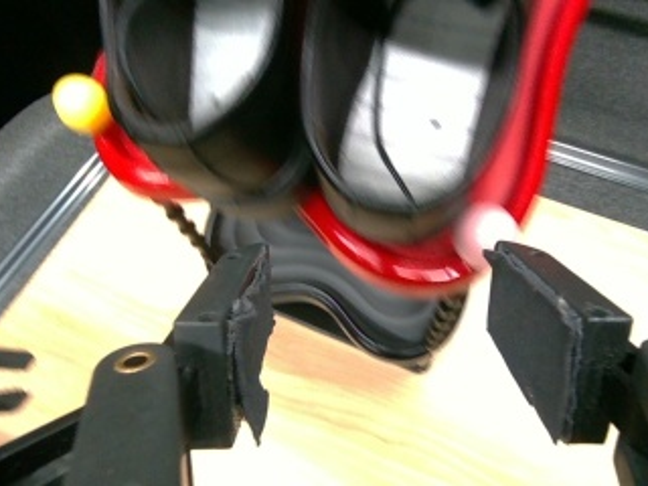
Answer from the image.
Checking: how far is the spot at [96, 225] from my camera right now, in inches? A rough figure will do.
Estimated at 26 in.
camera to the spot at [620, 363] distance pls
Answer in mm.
Depth: 67 mm.
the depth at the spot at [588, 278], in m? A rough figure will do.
Approximately 0.53 m.
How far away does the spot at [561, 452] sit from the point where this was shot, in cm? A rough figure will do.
That's 46 cm.
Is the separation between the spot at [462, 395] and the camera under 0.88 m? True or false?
true
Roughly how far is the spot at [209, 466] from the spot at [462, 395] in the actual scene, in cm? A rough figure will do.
I get 30 cm.
